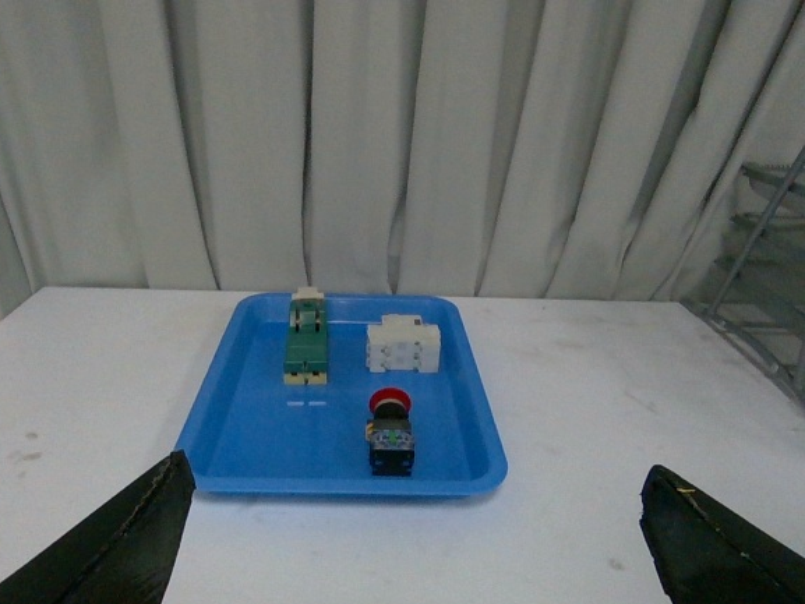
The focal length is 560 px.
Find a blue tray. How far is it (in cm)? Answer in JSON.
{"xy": [257, 433], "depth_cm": 50.9}
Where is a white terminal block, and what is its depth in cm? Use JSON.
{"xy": [403, 342], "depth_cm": 58.1}
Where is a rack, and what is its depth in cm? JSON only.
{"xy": [756, 307], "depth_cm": 66.3}
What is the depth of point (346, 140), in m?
0.626
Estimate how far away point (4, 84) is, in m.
0.601
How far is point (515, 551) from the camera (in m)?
0.403
